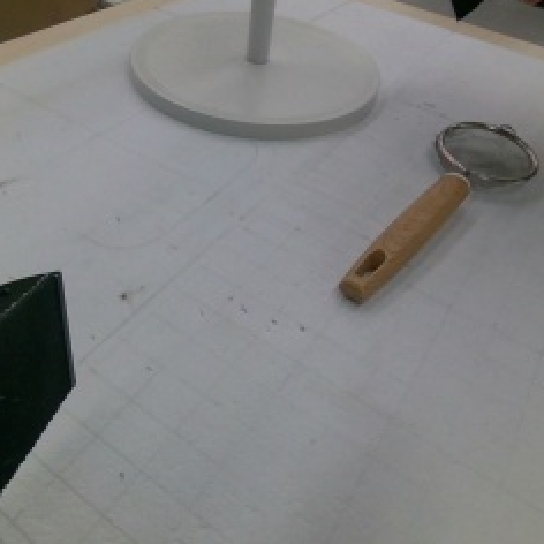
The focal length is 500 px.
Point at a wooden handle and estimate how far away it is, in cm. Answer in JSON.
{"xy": [418, 224], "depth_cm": 28.7}
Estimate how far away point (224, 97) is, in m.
0.376
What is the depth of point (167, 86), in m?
0.379
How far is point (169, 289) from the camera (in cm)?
25.6
